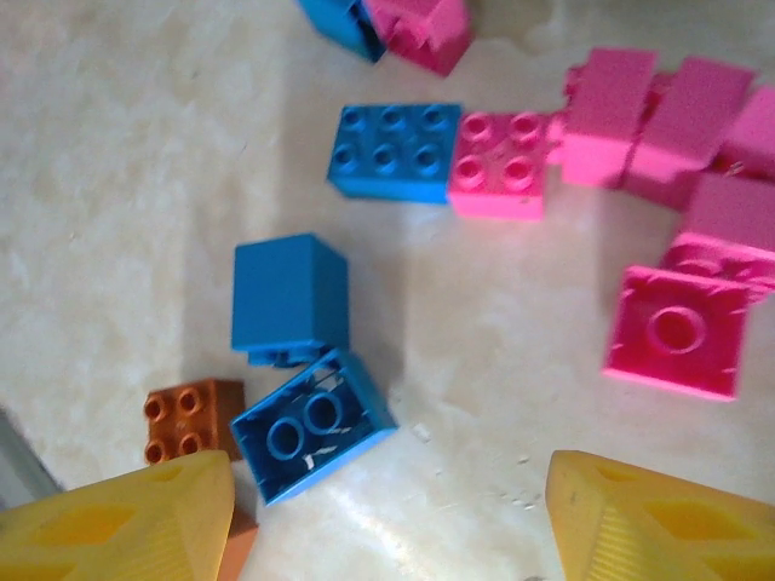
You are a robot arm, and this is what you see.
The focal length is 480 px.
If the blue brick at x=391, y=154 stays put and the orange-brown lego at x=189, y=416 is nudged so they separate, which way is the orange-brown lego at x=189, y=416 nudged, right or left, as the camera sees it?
left
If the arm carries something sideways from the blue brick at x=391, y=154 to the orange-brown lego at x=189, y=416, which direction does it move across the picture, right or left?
left
